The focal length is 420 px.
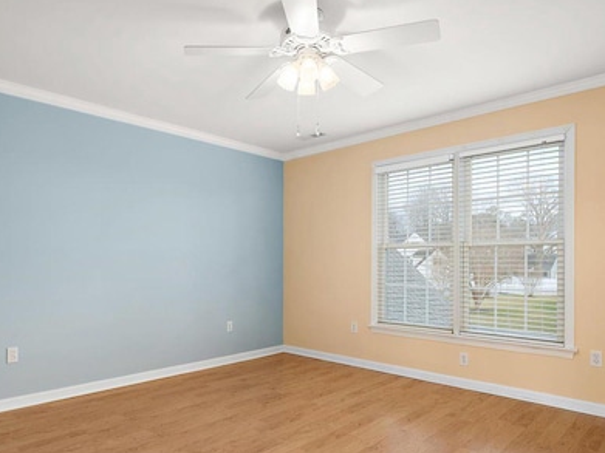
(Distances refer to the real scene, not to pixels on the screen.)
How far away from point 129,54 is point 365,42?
163 centimetres

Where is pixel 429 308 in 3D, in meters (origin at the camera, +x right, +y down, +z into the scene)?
(1.29, 0.87, 4.47)

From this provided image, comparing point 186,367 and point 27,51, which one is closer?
point 27,51

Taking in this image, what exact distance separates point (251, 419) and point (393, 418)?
1.09 metres

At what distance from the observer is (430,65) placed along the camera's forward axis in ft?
10.8

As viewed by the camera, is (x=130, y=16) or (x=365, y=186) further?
(x=365, y=186)

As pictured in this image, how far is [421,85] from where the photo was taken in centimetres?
366

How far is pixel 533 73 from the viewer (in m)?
3.52

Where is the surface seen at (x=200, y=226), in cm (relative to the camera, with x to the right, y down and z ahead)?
(-118, 1, 466)

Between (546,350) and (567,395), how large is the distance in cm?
37

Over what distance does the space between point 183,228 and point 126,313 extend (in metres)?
1.10

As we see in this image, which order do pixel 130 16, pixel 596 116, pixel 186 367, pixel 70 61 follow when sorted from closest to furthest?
pixel 130 16 < pixel 70 61 < pixel 596 116 < pixel 186 367

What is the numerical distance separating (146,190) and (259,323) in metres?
2.20

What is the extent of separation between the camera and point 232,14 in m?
2.53

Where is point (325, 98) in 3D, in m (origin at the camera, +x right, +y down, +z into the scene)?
(0.18, -1.12, 3.87)

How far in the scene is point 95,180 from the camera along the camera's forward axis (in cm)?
377

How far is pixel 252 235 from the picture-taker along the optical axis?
5.28 m

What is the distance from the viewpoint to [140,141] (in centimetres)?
416

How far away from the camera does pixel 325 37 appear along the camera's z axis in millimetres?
2507

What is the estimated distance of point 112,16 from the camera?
247 centimetres

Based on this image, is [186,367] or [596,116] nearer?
[596,116]

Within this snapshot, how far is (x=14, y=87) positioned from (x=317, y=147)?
10.7 feet

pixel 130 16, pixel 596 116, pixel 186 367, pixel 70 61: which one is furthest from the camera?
pixel 186 367
